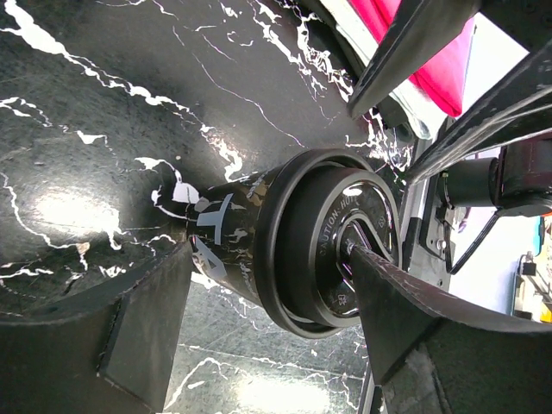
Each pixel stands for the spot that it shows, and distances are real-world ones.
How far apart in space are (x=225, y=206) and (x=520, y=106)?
0.415 ft

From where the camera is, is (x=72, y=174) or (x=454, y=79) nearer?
(x=72, y=174)

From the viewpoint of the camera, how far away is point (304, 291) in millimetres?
131

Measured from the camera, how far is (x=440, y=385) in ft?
0.238

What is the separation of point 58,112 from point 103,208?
53mm

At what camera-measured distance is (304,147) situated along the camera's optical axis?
287 mm

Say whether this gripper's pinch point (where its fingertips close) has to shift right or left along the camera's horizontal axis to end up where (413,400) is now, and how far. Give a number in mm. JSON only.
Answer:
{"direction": "right", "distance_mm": 37}

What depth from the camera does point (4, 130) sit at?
0.154 m

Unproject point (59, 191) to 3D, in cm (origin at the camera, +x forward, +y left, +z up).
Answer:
(16.8, 11.0, 0.9)

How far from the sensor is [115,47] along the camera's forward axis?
186mm

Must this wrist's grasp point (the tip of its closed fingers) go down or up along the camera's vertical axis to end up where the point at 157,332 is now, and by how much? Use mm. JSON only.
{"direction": "down", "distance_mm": 19}

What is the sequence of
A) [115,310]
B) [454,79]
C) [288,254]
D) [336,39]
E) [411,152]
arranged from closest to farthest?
[115,310] → [288,254] → [336,39] → [454,79] → [411,152]

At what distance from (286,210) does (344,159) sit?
1.66 inches

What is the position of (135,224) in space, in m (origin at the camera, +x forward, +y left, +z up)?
(0.193, 0.082, -0.008)

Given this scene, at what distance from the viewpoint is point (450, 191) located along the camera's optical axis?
43.4 centimetres

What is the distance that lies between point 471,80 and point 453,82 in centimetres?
25.4

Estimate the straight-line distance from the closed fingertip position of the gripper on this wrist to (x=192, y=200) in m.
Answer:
0.089

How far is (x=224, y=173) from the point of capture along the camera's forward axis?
23.4 cm

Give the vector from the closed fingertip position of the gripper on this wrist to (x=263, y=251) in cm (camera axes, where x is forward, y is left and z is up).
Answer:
(-1.8, 0.3, 0.3)

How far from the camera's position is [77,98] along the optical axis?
17.3 cm

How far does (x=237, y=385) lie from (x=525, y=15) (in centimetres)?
26.6

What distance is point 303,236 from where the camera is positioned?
0.129m

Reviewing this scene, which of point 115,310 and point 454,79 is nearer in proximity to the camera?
point 115,310

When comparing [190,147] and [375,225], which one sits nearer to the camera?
[375,225]

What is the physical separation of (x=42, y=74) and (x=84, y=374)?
160 mm

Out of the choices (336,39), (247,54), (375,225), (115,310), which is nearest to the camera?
(115,310)

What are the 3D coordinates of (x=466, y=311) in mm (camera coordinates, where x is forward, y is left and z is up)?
(77, -44, -24)
